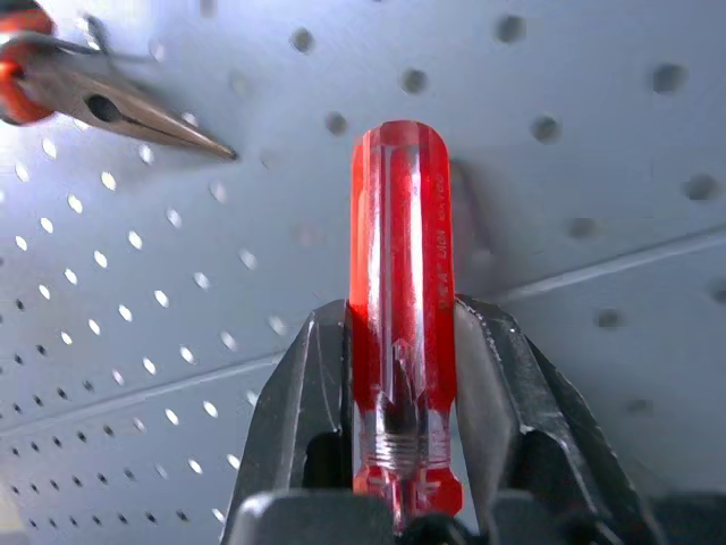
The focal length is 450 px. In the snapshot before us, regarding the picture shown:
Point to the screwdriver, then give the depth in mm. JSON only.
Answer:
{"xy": [401, 308], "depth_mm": 92}

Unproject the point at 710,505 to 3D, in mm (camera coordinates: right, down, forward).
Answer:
(41, 27, 51)

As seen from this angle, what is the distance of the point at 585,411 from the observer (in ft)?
0.211

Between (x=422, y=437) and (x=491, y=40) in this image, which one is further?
(x=491, y=40)

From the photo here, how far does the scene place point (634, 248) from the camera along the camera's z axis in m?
0.132

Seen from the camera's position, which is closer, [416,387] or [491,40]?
[416,387]

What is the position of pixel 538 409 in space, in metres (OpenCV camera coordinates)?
(0.026, 0.020, 0.064)

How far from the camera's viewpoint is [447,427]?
8.8 cm

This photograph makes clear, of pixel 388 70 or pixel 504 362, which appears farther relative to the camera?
pixel 388 70

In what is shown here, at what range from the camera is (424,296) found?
0.093 meters

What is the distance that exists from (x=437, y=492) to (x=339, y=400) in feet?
0.112

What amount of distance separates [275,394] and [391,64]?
11.1 cm

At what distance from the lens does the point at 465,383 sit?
0.082m

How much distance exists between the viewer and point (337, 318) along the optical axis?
85 mm

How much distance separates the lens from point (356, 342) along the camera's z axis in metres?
0.093

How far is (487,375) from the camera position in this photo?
0.237ft

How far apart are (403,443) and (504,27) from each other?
11.6 cm
